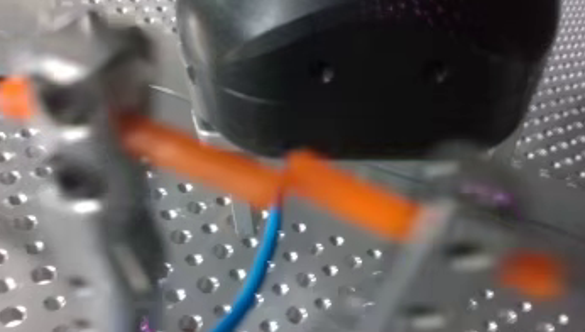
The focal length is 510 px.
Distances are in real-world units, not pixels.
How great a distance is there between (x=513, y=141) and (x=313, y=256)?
0.670 ft

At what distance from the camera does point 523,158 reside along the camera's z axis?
35.6 centimetres

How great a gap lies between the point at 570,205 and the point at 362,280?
6.84 inches

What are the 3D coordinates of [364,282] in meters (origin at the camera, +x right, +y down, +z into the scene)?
(0.034, 0.055, 0.240)

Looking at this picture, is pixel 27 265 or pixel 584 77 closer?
pixel 27 265

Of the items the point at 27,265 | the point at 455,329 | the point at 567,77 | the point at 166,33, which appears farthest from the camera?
the point at 567,77

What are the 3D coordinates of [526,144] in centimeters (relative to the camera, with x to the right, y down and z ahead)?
(17.0, -1.5, 37.0)

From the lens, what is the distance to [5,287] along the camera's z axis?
0.20 metres

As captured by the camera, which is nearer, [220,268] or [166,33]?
[220,268]

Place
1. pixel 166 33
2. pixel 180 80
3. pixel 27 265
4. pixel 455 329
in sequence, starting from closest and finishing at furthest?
pixel 27 265 < pixel 455 329 < pixel 180 80 < pixel 166 33

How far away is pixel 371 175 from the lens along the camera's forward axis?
301 mm

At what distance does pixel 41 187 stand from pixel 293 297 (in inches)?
4.85

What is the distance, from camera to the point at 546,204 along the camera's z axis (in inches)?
12.70

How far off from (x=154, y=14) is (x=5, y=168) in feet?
0.57

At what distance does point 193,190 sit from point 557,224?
0.22 m

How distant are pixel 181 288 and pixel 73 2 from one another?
0.782ft

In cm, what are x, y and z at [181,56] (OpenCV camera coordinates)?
(-7.2, -7.1, 34.2)

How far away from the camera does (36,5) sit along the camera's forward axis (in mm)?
343

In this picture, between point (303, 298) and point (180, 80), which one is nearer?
point (303, 298)

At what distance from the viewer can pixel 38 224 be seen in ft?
0.72

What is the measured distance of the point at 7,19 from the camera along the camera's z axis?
325 mm

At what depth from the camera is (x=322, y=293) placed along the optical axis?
22.9cm

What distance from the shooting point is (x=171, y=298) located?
8.19 inches
